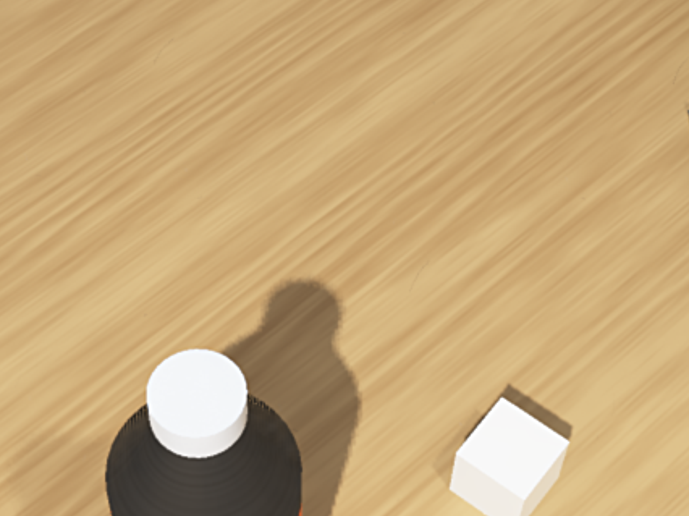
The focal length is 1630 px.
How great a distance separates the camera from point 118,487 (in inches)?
20.58

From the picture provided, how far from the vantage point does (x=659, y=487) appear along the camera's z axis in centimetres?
67.1

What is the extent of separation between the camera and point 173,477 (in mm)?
504

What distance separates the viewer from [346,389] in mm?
691

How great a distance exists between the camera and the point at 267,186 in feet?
2.457

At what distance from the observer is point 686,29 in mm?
810
